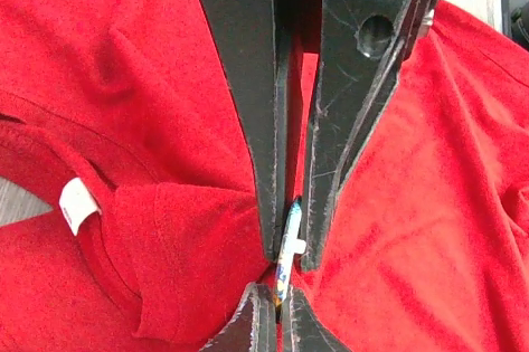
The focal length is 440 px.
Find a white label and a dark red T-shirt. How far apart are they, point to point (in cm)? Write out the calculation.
White label: at (78, 203), depth ≈ 24.2 cm
Dark red T-shirt: at (86, 77), depth ≈ 27.3 cm
Difference in the image plane ≈ 8.3 cm
Depth difference = 27.3 − 24.2 = 3.1 cm
Total distance = √(difference in the image plane² + depth difference²) = √(8.3² + 3.1²) = 8.9 cm
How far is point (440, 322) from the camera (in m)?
0.320
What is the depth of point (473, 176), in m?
0.367
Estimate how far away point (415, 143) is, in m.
0.371
